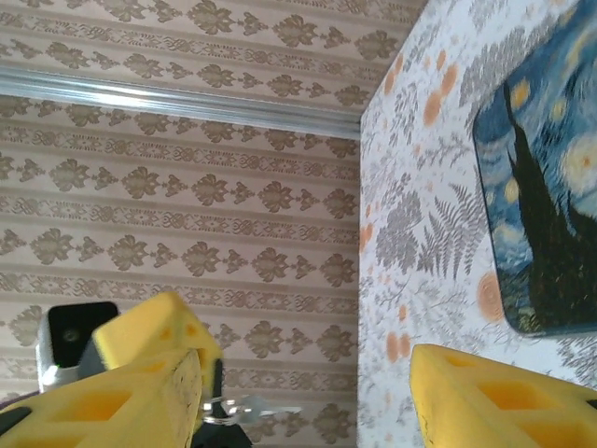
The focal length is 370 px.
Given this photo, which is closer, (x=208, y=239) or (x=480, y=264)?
(x=480, y=264)

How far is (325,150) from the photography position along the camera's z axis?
804 mm

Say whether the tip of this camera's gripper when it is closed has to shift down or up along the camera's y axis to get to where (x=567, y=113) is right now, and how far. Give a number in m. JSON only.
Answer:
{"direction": "up", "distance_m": 0.081}

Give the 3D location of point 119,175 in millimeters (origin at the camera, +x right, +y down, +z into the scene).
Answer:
(-362, -95, 722)

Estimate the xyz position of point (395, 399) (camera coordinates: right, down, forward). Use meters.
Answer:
(0.119, 0.222, 0.457)

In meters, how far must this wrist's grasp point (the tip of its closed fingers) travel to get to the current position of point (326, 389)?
0.646

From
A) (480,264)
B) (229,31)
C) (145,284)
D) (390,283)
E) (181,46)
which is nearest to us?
(480,264)

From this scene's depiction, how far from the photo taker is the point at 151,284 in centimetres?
68.0

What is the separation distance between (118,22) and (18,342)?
1.852 ft

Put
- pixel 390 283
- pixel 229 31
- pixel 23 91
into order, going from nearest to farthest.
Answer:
pixel 390 283, pixel 229 31, pixel 23 91

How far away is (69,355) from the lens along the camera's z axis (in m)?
0.206

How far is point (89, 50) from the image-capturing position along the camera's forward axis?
0.652m

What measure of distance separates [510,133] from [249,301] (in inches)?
23.21

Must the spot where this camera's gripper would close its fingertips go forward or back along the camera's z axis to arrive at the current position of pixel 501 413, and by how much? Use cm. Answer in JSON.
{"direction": "back", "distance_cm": 3.3}

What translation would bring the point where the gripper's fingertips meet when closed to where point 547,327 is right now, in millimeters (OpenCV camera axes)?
(101, 7, 56)

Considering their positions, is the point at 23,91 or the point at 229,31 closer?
the point at 229,31

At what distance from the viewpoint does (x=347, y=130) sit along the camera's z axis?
0.806 m

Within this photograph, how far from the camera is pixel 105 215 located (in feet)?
2.292

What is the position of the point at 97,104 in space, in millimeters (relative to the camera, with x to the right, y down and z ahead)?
(-423, -248, 749)

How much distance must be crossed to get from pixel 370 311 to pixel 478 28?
403 millimetres

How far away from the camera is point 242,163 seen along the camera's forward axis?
0.768 meters

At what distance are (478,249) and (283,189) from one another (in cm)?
49.9

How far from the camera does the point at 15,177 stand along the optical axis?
27.12 inches

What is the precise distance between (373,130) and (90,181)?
21.74 inches

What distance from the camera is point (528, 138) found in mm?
169

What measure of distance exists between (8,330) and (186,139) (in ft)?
1.537

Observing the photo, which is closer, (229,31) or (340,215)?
(229,31)
